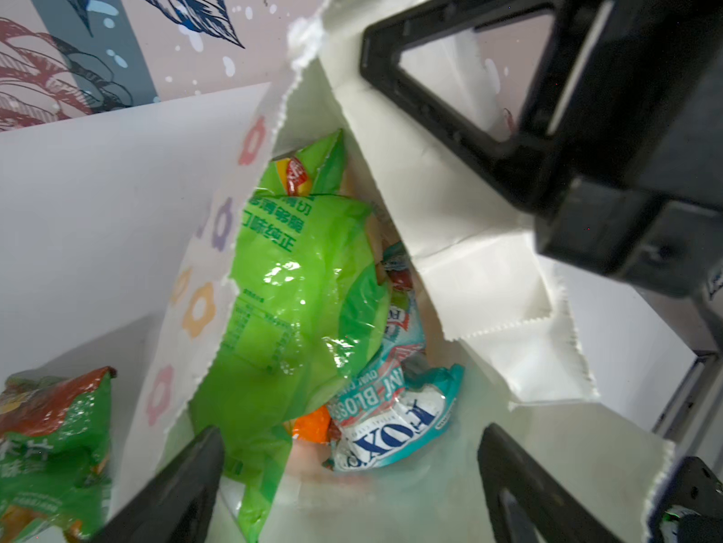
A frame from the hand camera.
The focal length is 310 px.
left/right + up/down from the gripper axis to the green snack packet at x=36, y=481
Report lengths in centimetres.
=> 19.9 centimetres to the left and 11.6 centimetres down
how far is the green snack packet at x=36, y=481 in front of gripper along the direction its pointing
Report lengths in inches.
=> 2.3 inches
